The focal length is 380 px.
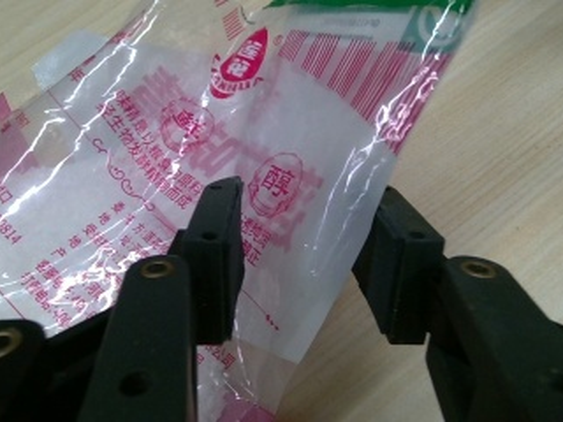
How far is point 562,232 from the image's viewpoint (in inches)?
5.12

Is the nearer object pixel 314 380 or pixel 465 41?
pixel 314 380

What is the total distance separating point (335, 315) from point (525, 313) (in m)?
0.070

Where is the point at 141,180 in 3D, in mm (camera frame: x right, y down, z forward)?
(-51, -11, 138)

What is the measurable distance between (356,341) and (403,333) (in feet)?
0.137

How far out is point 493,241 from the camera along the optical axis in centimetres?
13.0

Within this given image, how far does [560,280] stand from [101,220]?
5.92 inches

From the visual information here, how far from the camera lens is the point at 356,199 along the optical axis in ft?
0.296

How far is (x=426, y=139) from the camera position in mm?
150

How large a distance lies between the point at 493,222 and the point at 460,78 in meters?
0.068

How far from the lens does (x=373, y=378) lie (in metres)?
0.115

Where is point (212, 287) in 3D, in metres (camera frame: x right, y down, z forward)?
(-0.014, 0.015, 0.077)

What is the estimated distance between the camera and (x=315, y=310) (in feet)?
0.291

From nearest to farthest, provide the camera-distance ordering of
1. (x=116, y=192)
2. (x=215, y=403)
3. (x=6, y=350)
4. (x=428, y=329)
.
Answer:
(x=6, y=350) < (x=428, y=329) < (x=215, y=403) < (x=116, y=192)

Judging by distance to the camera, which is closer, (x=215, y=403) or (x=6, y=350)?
(x=6, y=350)

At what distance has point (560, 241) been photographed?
129mm

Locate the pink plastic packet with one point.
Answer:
(164, 176)

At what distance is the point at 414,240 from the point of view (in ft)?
0.251
